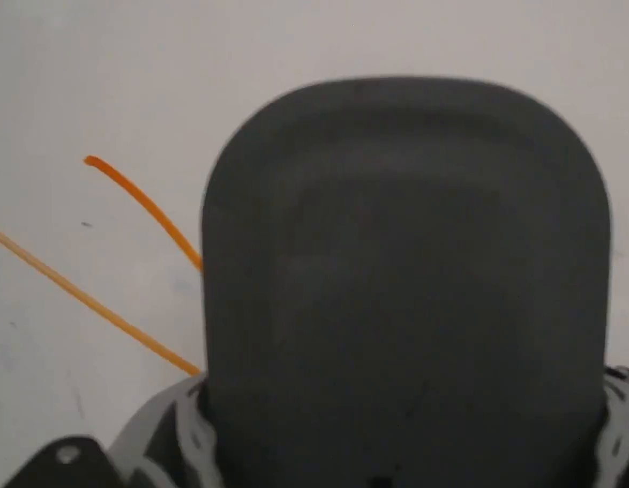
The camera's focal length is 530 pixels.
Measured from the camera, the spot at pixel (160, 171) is 26 centimetres away.
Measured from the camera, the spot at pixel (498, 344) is 9 centimetres away.
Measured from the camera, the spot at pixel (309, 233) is 9 centimetres away.
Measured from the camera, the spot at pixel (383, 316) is 9 centimetres away.
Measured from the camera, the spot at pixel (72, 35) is 26 centimetres away.
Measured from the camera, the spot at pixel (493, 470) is 9 centimetres away.
